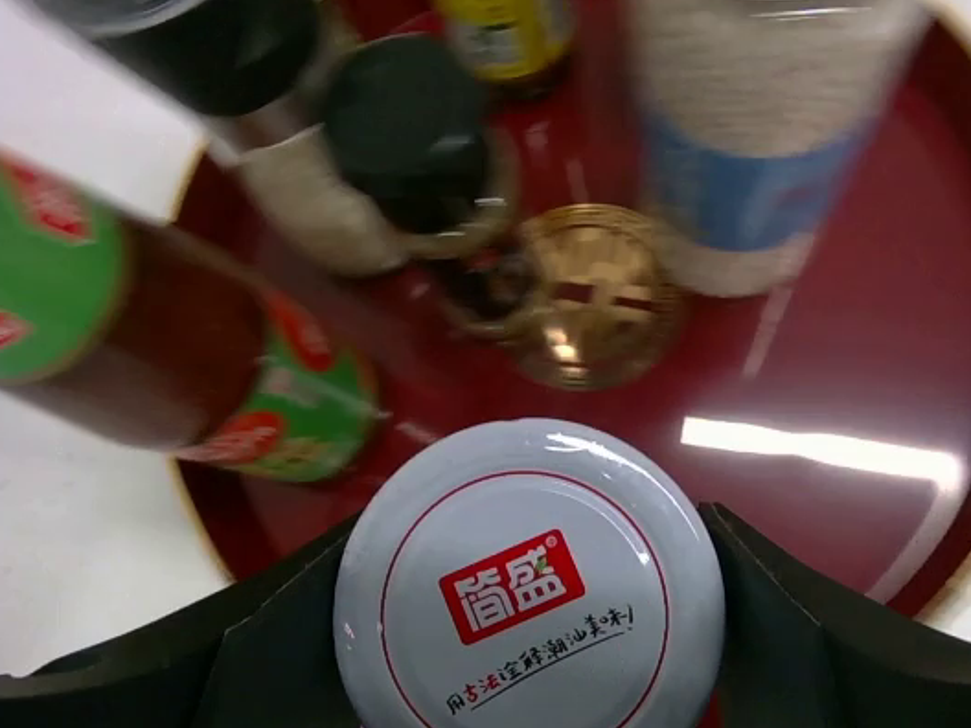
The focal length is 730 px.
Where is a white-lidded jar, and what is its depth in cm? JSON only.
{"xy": [528, 598], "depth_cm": 10.4}
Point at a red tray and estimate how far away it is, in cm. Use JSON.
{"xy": [891, 386], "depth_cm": 23.9}
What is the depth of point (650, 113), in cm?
17.3
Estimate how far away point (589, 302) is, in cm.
25.8
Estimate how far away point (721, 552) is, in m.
0.121
